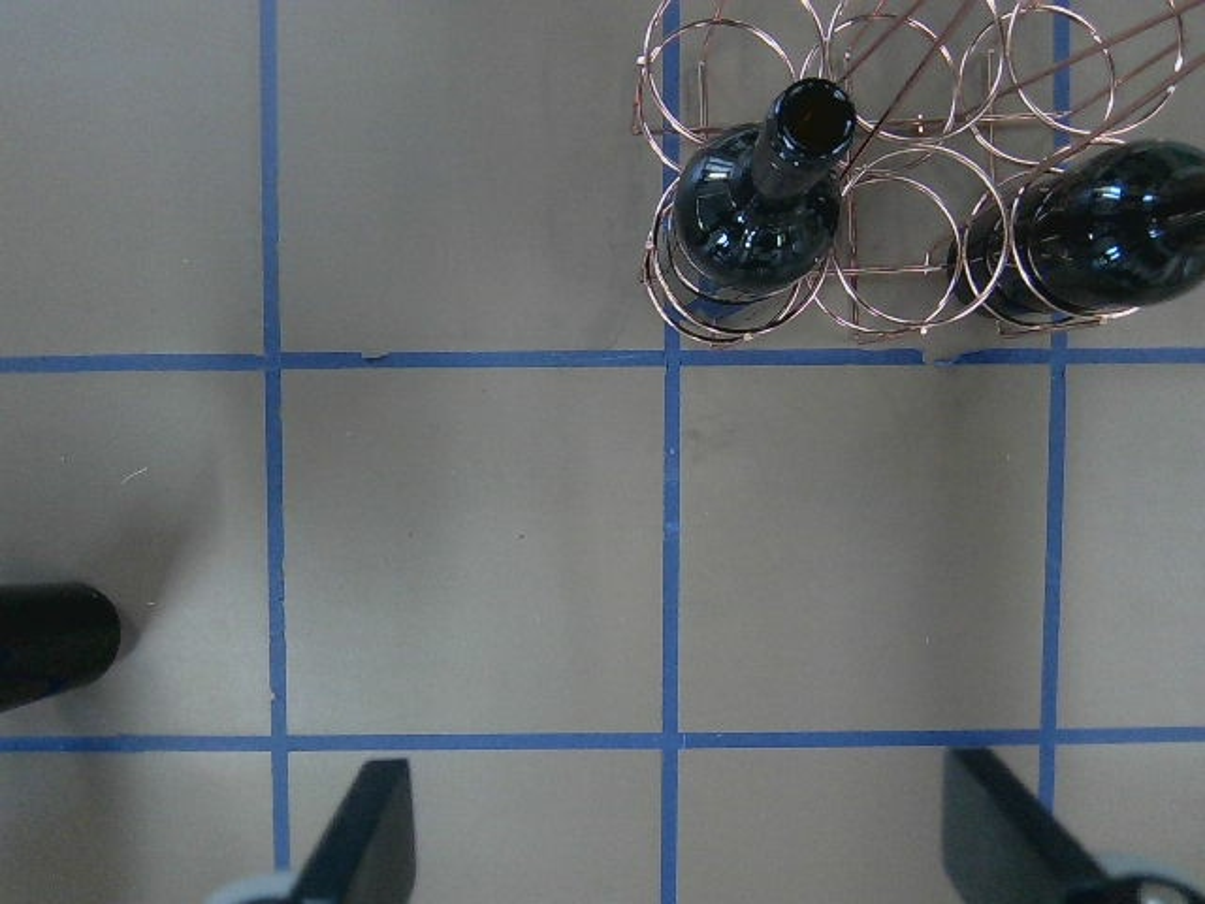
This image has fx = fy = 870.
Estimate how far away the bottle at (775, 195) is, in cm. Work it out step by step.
Real size ≈ 6.6 cm
Edges: (730, 130), (821, 259)
Size in pixels = √((821 - 730)² + (259 - 130)²) = 158 px
Distance from the camera = focal length × real size / size in pixels = 870 × 6.6 / 158 = 36.3 cm
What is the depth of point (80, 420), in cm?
53.4
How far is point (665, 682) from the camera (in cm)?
54.5
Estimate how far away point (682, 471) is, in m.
0.538
